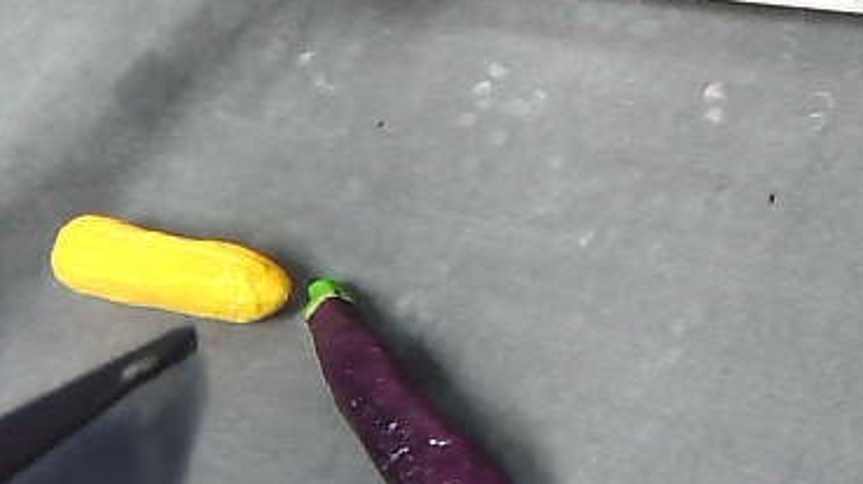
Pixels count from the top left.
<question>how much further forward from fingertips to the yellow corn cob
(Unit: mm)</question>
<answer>343</answer>
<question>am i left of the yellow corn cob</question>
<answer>No</answer>
